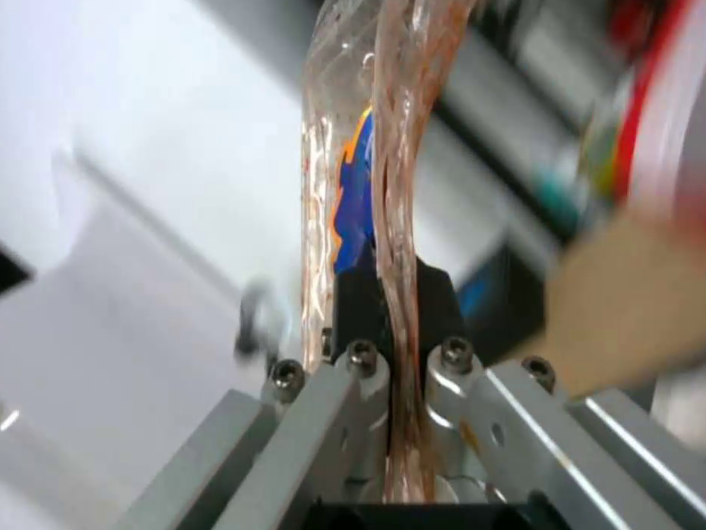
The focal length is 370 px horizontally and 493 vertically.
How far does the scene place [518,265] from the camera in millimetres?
658

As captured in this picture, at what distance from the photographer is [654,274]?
1.513ft

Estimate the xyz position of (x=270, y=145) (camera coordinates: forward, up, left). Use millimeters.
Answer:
(750, 183, 170)

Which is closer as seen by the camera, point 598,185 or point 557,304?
point 557,304

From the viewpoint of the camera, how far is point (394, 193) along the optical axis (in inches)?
4.86

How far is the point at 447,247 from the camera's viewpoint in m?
0.745

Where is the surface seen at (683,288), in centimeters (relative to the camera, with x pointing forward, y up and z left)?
(41.9, -2.0, -37.8)

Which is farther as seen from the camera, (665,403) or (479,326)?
(479,326)

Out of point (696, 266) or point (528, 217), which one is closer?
point (696, 266)

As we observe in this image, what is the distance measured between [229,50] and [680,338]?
0.748m

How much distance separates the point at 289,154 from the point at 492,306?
1.461 feet

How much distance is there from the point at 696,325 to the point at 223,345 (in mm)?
979

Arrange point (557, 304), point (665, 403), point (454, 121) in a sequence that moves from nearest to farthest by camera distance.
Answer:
point (665, 403) → point (557, 304) → point (454, 121)

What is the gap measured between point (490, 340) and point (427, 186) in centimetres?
28.4

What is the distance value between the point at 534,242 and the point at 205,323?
0.856 meters

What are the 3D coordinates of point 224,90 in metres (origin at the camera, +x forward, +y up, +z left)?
(0.722, 0.258, 0.254)

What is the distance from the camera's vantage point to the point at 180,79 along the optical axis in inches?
29.13

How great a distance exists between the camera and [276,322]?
2.742 ft

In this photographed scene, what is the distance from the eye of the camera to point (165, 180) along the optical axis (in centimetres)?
86.7

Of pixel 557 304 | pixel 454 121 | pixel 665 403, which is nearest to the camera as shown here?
pixel 665 403

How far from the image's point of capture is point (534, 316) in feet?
2.016

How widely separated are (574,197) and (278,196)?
68.8 cm

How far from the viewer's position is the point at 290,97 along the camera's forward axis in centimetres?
69.0
